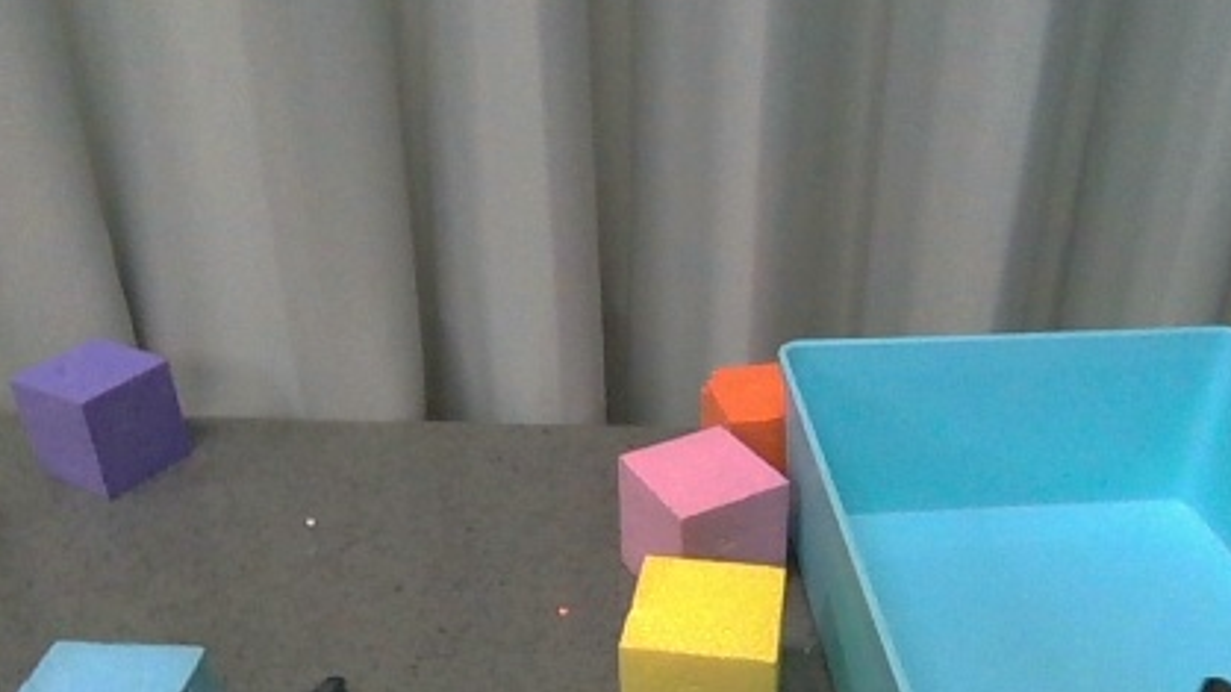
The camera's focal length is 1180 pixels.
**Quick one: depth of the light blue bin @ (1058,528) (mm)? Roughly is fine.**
612

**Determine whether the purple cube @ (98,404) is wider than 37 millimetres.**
yes

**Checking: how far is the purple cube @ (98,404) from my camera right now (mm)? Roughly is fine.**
630

